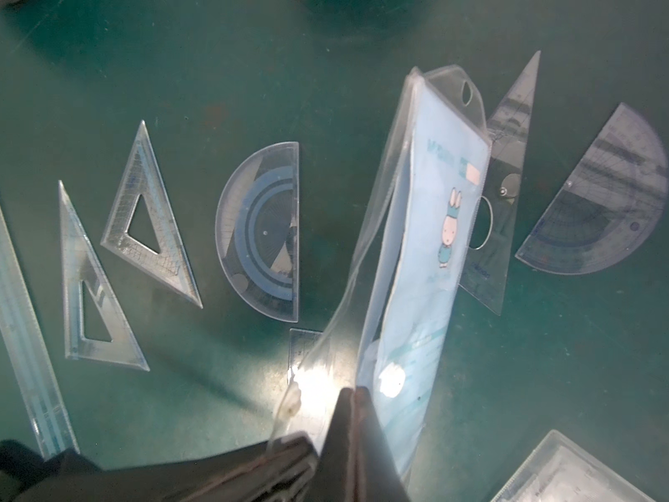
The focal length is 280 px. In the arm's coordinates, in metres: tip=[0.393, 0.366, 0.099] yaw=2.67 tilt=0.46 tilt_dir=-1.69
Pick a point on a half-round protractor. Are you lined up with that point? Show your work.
Half-round protractor: at (258, 204)
Where the gripper would land: (374, 328)
Gap right in the image: about -0.075 m
Gap up in the image: about 0.073 m
Image right, in the arm's axes = (cos(yaw), sin(yaw)) = (cos(2.67), sin(2.67)) = (-0.891, 0.454)
Image up, in the arm's axes = (-sin(yaw), cos(yaw)) = (-0.454, -0.891)
Move = gap right * image right + gap up * image up = -0.075 * (-0.891, 0.454) + 0.073 * (-0.454, -0.891) = (0.034, -0.099) m
Goal = tip + move = (0.393, 0.366) + (0.034, -0.099) = (0.427, 0.267) m
Distance to move = sqrt(0.034^2 + (-0.099)^2) = 0.105 m
Lined up (within 0.02 m)? 0.105 >= 0.02, so no
